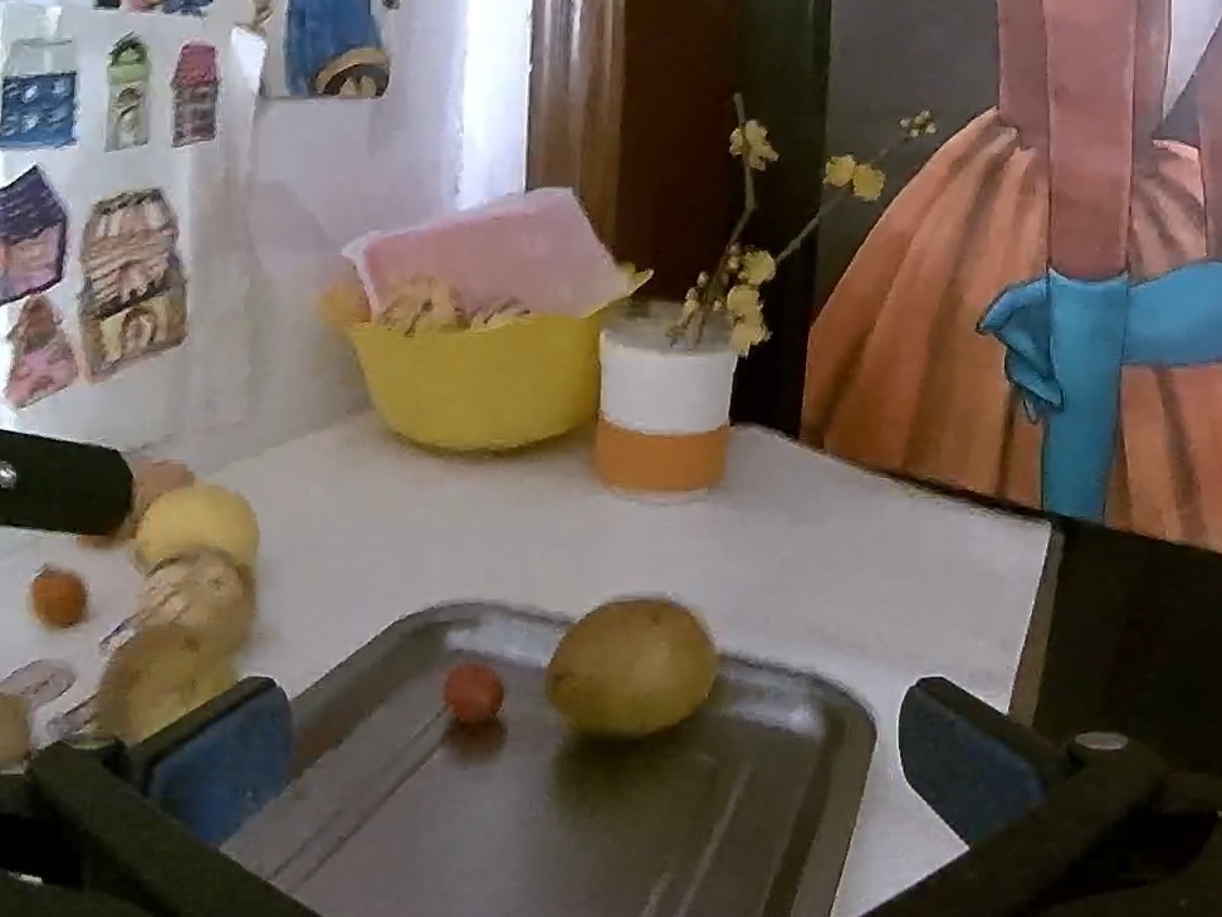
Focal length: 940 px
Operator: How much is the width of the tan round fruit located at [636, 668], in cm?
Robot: 6.3 cm
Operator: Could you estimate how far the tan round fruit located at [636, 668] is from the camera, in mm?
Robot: 326 mm
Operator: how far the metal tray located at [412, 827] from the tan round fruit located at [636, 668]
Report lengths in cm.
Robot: 9.6 cm
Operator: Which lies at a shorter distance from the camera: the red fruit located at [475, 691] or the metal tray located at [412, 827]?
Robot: the metal tray
